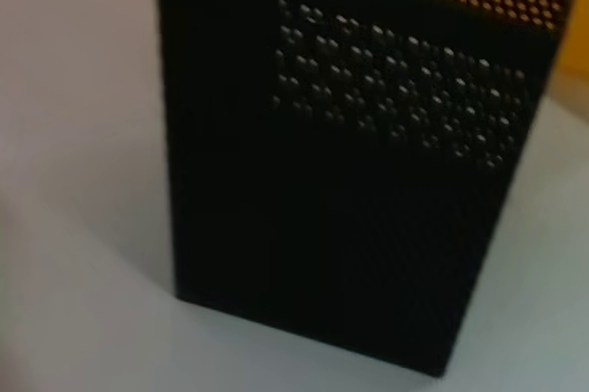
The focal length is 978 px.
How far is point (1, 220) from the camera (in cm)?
25.6
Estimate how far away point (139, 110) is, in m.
0.288
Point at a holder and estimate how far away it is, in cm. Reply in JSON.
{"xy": [369, 153], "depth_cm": 19.5}
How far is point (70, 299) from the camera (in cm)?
24.7
